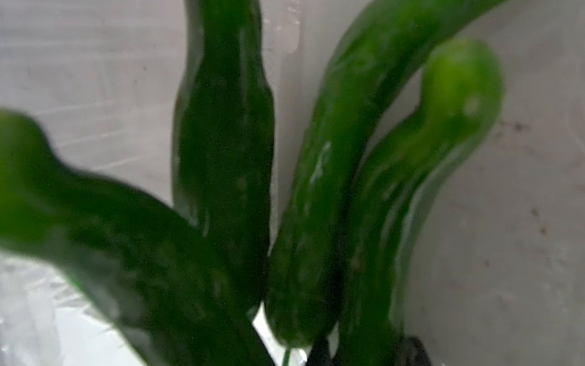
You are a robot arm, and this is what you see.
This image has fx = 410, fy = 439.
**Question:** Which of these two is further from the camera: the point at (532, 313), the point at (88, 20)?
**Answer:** The point at (88, 20)

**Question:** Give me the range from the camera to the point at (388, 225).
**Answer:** ~76 mm

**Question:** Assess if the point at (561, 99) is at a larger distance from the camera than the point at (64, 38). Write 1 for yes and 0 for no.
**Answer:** 0

